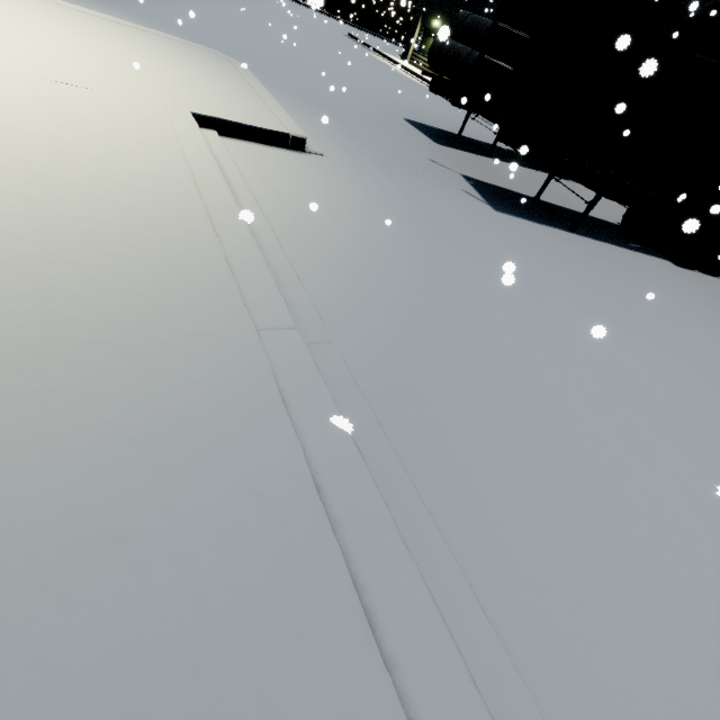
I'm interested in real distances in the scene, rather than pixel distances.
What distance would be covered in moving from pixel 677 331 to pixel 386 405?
6.88 metres

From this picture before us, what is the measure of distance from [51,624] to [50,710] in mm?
262

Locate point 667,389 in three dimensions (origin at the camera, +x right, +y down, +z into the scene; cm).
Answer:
(424, 41, 496)

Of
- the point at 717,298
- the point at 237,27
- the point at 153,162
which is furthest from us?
the point at 237,27

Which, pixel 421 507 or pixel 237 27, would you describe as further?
pixel 237 27

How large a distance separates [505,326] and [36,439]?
4.62m

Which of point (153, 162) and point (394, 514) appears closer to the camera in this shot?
point (394, 514)

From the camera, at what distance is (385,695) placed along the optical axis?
155 centimetres

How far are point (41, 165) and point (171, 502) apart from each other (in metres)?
3.62

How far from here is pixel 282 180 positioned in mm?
5605

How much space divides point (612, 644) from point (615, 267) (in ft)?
27.9

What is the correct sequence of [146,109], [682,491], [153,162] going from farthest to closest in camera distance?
[146,109] > [153,162] > [682,491]

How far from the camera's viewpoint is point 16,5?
21.4ft

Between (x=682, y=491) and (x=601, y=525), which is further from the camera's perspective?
(x=682, y=491)

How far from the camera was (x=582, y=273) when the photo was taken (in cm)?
724

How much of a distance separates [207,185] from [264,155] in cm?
253

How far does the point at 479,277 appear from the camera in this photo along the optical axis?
549 cm

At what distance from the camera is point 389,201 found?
6.50m

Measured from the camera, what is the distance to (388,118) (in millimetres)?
11875

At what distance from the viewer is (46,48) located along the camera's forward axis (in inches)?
216

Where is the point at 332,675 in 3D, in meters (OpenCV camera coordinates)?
(-0.12, 1.35, 1.54)

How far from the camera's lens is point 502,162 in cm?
1308

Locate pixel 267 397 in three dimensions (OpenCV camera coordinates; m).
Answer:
(-0.62, 0.25, 2.42)
